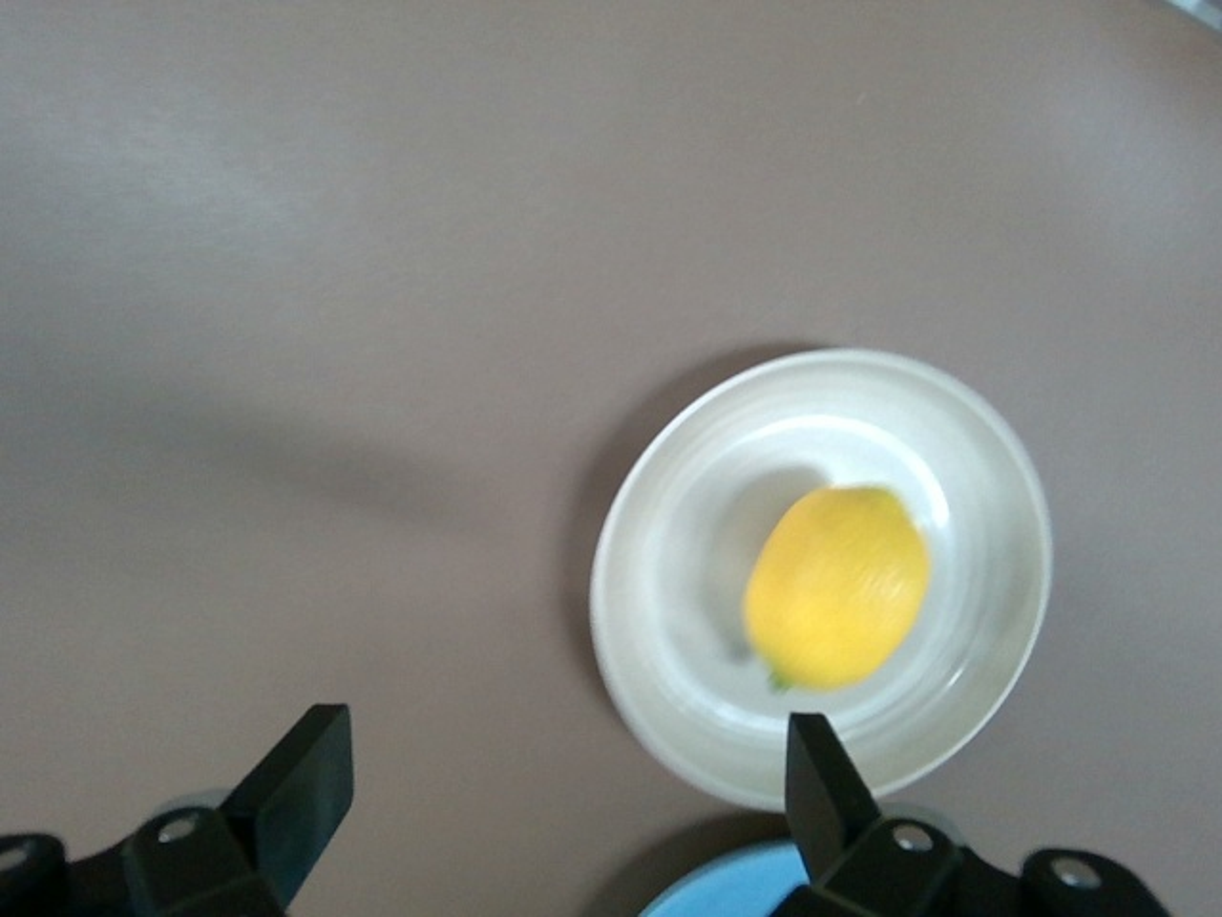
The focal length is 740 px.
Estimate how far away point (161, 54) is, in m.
0.270
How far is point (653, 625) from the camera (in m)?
0.316
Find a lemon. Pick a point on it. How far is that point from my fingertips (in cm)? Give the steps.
Where the fingertips would meet: at (570, 746), depth ≈ 16.4 cm
Lemon: at (837, 585), depth ≈ 26.7 cm
Forward = object depth - fingertip depth = 26.7 - 16.4 = 10.3 cm
Right of the fingertips ≈ 9.0 cm
Down from the fingertips ≈ -1.9 cm
Total distance = √(forward² + right² + down²) = √(10.3² + 9.0² + (-1.9)²) = 13.8 cm
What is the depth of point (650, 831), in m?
0.343
